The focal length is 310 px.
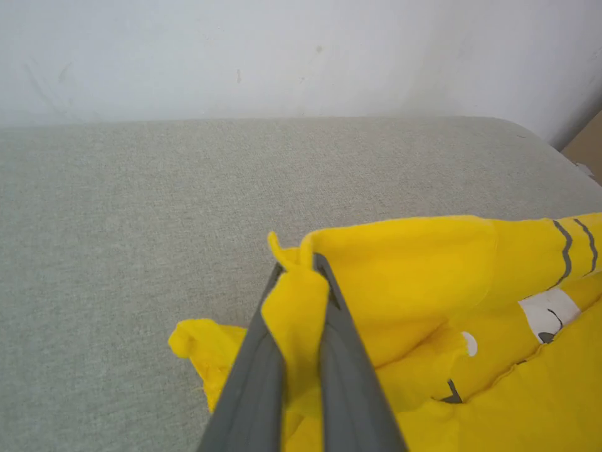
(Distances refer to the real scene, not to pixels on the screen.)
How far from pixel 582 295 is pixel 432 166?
192 millimetres

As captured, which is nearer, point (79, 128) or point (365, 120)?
point (79, 128)

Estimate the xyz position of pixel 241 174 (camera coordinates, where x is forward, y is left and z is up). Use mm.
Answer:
(298, 57, 49)

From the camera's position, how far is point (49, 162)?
0.282m

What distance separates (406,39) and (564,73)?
51.7 centimetres

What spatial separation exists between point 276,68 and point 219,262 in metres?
0.379

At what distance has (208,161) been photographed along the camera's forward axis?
0.307m

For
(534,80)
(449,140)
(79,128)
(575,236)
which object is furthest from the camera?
(534,80)

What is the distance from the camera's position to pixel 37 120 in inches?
17.18

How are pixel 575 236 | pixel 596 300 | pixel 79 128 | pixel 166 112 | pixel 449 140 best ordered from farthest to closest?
1. pixel 166 112
2. pixel 449 140
3. pixel 79 128
4. pixel 596 300
5. pixel 575 236

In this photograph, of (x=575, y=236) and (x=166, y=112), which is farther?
(x=166, y=112)

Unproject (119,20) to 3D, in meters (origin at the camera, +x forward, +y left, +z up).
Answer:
(0.376, 0.226, 0.256)

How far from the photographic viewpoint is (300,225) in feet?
0.867

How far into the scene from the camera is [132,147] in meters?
0.309

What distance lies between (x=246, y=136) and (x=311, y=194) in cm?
11.2

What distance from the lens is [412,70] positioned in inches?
22.48

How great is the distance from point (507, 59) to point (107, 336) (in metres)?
0.824

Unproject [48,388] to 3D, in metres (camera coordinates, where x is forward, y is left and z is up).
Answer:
(0.166, 0.135, -0.087)

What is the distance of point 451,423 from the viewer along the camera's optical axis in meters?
0.187

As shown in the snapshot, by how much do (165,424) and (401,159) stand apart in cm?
31.9

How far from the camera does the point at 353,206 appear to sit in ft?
0.950

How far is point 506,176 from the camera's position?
366 mm

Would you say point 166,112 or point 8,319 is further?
point 166,112
